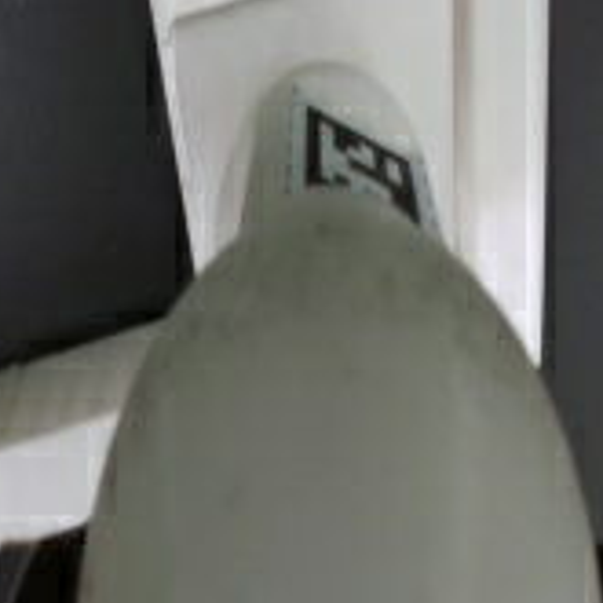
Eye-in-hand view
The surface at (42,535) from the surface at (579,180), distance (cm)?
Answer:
About 19.2 cm.
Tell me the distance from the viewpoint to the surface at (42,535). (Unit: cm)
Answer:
Close to 18.5 cm.
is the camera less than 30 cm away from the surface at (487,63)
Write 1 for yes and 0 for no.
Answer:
1
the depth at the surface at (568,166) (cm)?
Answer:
Roughly 20.0 cm.
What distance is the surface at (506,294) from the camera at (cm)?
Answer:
Roughly 17.7 cm.
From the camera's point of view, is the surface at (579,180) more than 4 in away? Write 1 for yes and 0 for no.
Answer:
1
